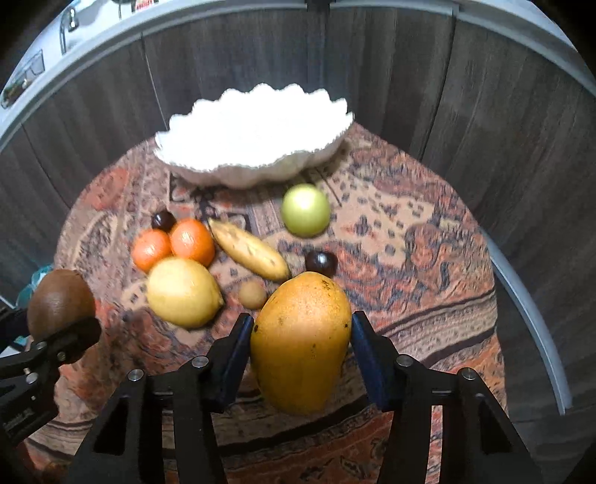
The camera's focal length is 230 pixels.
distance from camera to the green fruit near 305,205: 8 inches.
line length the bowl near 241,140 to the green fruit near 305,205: 9 inches.
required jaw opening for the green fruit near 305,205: 2 inches.
